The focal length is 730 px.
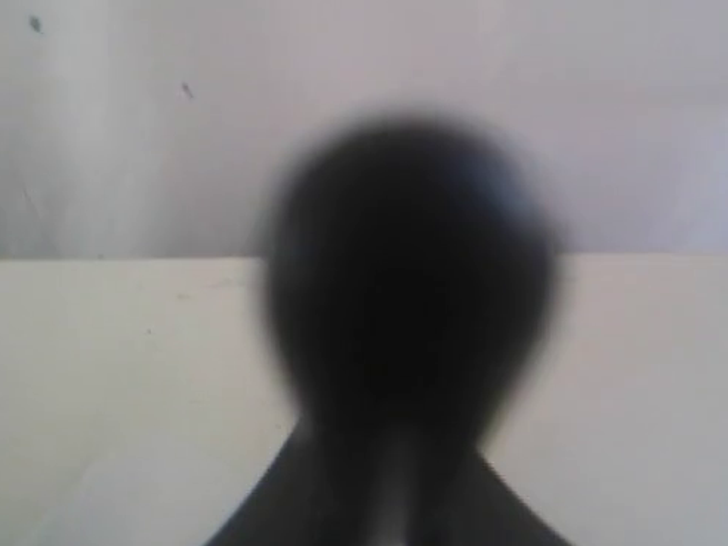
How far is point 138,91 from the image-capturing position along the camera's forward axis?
56.9 centimetres

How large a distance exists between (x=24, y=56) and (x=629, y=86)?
17.95 inches

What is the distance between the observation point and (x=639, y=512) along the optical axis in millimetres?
373

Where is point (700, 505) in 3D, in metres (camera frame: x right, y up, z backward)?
(0.169, -0.117, -0.372)

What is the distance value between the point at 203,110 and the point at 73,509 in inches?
12.08

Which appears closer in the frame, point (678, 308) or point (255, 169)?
point (678, 308)

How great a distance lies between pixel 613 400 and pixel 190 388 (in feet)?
0.845

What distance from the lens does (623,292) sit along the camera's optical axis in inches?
19.10

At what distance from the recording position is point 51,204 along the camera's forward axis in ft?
2.219

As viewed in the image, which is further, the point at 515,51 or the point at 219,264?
the point at 219,264

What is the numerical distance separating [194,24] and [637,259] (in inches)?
13.92

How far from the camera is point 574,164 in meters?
0.558

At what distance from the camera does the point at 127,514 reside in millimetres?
405

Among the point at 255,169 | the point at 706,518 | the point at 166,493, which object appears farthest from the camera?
the point at 255,169

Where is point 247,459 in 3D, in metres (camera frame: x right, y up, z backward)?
(-0.067, -0.107, -0.422)

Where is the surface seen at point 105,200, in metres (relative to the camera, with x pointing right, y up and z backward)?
(-0.231, 0.065, -0.655)

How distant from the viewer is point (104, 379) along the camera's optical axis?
48.0 cm

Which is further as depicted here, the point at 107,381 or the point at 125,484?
the point at 107,381

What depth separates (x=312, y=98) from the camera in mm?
550

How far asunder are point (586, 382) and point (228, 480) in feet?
0.707

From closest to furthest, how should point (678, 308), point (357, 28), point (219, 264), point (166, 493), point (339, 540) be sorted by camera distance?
point (339, 540) < point (166, 493) < point (678, 308) < point (357, 28) < point (219, 264)

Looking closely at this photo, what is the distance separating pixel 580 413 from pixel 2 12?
0.498 m

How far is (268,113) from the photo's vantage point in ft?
1.851
